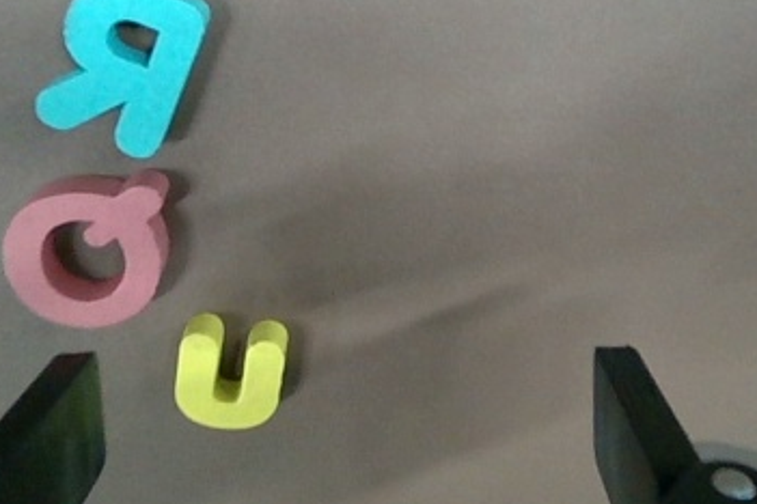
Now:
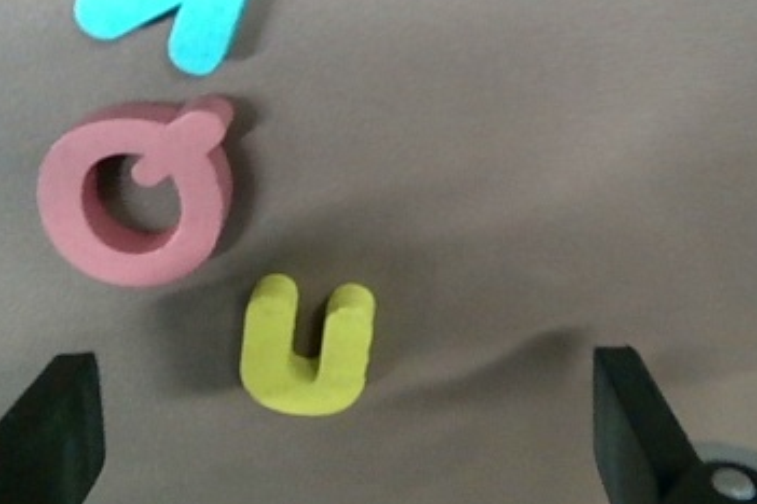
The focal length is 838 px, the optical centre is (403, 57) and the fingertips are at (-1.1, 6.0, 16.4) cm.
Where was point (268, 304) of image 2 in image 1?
[198, 340]
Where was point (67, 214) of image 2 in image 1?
[28, 269]
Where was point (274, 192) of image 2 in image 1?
[205, 245]
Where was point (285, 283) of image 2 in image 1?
[213, 321]
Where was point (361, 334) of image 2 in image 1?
[276, 363]
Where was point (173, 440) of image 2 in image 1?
[118, 449]
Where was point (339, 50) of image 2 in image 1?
[258, 134]
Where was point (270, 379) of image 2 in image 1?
[199, 400]
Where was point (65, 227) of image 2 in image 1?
[26, 279]
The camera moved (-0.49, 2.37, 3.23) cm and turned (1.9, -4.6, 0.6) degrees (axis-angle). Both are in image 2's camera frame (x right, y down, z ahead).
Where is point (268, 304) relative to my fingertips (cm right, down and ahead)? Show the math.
Same point in image 1: (198, 340)
Lens distortion: small
With the camera's turn undone = (198, 340) rotated by (-1.9, 4.6, -0.6) degrees = (269, 368)
Disparity in y = 368 - 304 = 64 px
Pixels from centre = 368 - 57 = 311 px
Depth = (focal length * move down - pixels from centre * move ahead) / disparity = (838 * 2.37 - 311 * 3.23) / 64 = (1986.06 - 1004.53) / 64 = 981.53 / 64 = 15.3 cm
Right of the camera = (x - centre x) * depth / focal length = (268 - 403) * 15.3 / 838 = -2.5 cm
Down from the camera = (y - centre y) * depth / focal length = (304 - 57) * 15.3 / 838 = 4.5 cm
From the fingertips = (right, down, depth) - fingertips = (-2.5, 4.5, 15.3) - (-1.1, 6.0, 16.4) = (-1.4, -1.5, -1.1) cm
If I closed now, would that point be between the fingertips? maybe
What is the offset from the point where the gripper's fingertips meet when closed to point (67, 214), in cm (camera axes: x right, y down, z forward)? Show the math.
Same point in image 1: (28, 269)
Lens distortion: small
With the camera's turn undone = (28, 269) rotated by (-1.9, 4.6, -0.6) degrees = (106, 295)
Disparity in y = 295 - 214 = 81 px
Pixels from centre = 295 - 57 = 238 px
Depth = (focal length * move down - pixels from centre * move ahead) / disparity = (838 * 2.37 - 238 * 3.23) / 81 = (1986.06 - 768.74) / 81 = 1217.32 / 81 = 15.0 cm
Right of the camera = (x - centre x) * depth / focal length = (67 - 403) * 15.0 / 838 = -6.0 cm
Down from the camera = (y - centre y) * depth / focal length = (214 - 57) * 15.0 / 838 = 2.8 cm
From the fingertips = (right, down, depth) - fingertips = (-6.0, 2.8, 15.0) - (-1.1, 6.0, 16.4) = (-4.9, -3.2, -1.4) cm
If I closed now, would that point be between the fingertips? no
